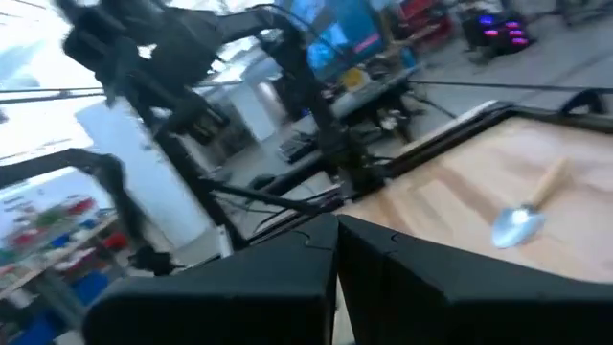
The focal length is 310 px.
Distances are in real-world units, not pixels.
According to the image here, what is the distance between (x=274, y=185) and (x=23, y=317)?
9.794 ft

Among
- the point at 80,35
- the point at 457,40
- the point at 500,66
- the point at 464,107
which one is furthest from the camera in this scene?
the point at 457,40

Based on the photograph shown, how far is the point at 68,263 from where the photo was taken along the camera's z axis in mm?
3293

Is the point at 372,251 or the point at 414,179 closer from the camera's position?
the point at 372,251

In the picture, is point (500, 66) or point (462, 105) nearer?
point (462, 105)

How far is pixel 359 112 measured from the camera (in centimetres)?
114.0

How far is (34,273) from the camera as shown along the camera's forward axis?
2720mm

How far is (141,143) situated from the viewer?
13.457 ft

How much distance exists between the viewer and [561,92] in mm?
2666

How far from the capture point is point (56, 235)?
323.7 cm

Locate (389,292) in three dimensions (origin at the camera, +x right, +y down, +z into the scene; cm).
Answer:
(1.8, 2.6, 6.7)

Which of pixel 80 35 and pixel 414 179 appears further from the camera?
pixel 414 179

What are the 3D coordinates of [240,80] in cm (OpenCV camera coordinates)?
(-101.1, -145.4, 479.3)

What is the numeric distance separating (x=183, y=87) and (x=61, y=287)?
346.1 centimetres

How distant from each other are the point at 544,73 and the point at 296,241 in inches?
163.44

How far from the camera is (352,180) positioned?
77.1 centimetres

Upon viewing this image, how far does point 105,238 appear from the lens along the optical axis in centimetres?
382.6

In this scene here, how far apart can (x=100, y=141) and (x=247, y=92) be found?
2108 millimetres

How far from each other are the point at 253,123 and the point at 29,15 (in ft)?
9.227

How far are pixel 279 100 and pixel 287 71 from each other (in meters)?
4.446

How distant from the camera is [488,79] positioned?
4.027 meters

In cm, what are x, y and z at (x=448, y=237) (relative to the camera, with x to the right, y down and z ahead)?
(21.2, 9.4, 46.1)

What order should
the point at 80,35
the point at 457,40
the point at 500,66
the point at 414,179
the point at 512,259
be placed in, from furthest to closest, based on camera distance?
the point at 457,40 → the point at 500,66 → the point at 414,179 → the point at 512,259 → the point at 80,35
